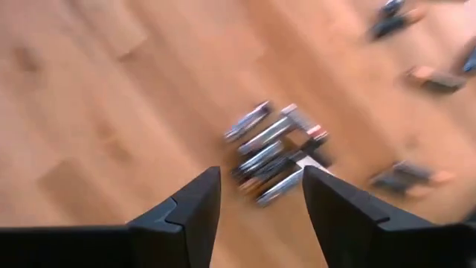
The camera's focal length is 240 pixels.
Which direction word would mislead someone about where the copper-topped battery @ (440, 81) is relative to the silvery-grey battery @ (256, 115), right or left? Return JSON.
Answer:
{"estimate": "left"}
Suppose the camera were aimed squarely at the copper-topped battery @ (440, 81). Which way, right or left, should it pan to center the silvery-grey battery @ (256, 115)? Return JSON.
Answer:
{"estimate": "left"}
